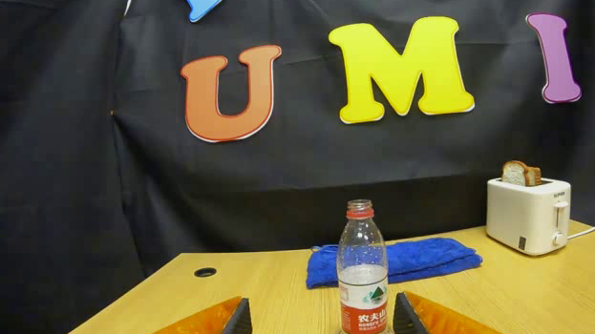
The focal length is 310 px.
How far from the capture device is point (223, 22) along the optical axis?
0.824 metres

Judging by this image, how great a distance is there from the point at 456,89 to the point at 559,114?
0.307 metres

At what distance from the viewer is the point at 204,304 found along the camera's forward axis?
1.591 feet

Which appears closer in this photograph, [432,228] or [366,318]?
[366,318]

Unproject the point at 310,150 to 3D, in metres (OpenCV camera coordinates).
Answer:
(0.032, -0.046, 0.741)

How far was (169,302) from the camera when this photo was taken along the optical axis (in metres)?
0.496

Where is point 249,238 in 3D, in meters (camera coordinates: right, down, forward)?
(-0.132, 0.218, 0.804)

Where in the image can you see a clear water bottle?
(364, 274)

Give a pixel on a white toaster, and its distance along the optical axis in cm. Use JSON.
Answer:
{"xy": [529, 211], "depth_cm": 45.7}

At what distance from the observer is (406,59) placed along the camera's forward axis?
0.678 meters

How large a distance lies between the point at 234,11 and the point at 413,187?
2.536 feet

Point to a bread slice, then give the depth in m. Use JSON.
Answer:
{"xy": [520, 174], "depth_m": 0.526}

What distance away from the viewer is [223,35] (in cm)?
82.2

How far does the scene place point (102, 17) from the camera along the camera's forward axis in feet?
2.568

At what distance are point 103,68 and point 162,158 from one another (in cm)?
42.0

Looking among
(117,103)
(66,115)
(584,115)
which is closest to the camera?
(584,115)

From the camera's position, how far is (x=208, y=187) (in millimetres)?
804

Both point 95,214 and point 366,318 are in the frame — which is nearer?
point 366,318

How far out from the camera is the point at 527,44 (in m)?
0.594

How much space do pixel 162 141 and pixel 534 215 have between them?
0.945 m
